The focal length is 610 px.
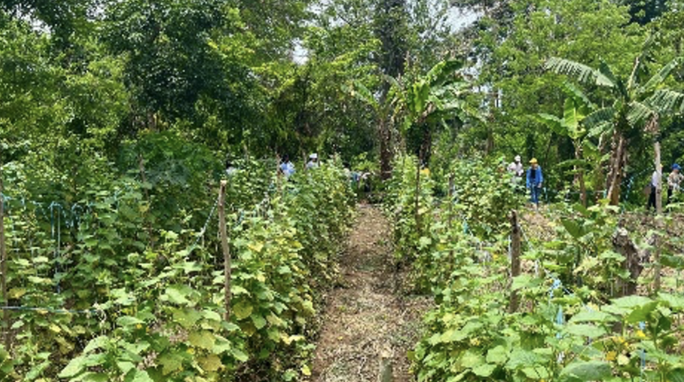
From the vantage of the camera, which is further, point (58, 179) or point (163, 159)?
point (163, 159)

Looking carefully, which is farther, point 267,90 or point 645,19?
point 645,19

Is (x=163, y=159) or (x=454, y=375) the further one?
(x=163, y=159)

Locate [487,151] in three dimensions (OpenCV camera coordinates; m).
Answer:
(5.81, -1.59, 24.43)

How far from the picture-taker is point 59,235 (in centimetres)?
574

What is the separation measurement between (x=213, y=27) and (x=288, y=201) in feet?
16.7

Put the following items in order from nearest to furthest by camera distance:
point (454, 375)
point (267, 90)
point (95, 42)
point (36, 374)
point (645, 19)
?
point (36, 374) < point (454, 375) < point (95, 42) < point (267, 90) < point (645, 19)

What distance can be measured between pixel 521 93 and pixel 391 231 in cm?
1224

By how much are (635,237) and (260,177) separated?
5913 millimetres

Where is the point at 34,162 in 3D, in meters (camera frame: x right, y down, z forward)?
(-4.02, -0.37, 8.07)

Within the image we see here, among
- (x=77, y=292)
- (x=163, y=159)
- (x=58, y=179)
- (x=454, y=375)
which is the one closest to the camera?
(x=454, y=375)

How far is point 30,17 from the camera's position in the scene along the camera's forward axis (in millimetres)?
9011

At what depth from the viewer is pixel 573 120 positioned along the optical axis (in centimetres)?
1221

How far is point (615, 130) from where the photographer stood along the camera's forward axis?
1208cm

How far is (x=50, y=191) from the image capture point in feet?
20.7

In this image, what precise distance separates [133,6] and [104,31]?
0.63 meters

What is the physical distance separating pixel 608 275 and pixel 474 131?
20167mm

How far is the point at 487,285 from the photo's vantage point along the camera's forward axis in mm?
4842

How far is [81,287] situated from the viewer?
5280 mm

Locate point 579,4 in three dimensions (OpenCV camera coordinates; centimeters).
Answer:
(828, -650, 2135)

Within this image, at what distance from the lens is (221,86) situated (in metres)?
10.7

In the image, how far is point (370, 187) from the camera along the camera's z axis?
2069 cm

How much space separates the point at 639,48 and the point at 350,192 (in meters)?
13.1
